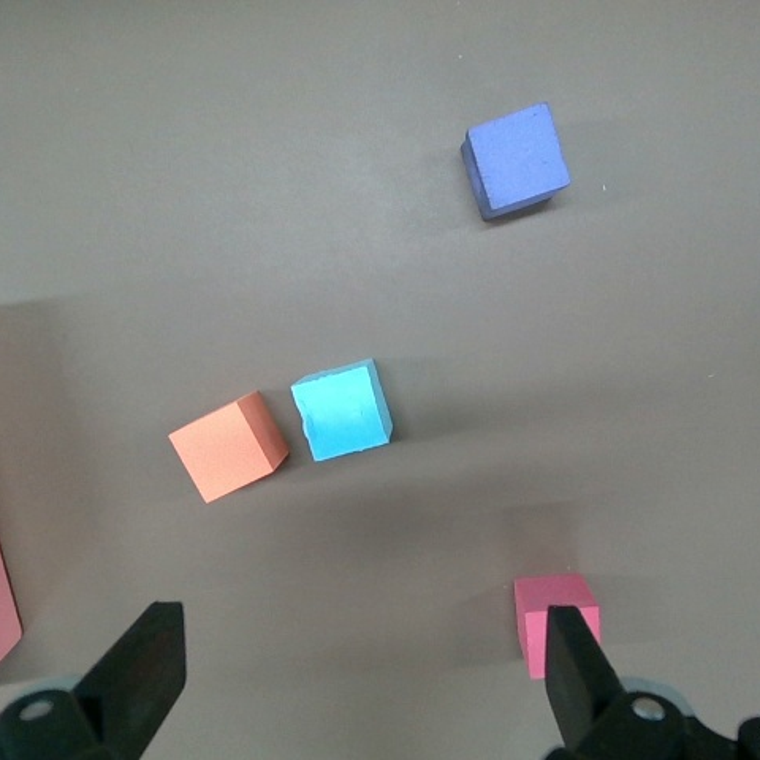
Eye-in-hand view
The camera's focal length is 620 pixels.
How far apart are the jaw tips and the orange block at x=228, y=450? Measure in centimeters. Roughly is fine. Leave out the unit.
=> 32
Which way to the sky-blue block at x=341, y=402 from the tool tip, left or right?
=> left
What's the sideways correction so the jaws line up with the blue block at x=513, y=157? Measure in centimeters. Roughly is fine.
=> 8 to the right
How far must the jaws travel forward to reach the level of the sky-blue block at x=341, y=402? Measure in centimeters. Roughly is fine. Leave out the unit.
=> 29
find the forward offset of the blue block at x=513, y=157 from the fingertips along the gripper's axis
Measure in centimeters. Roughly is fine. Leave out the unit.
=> 28
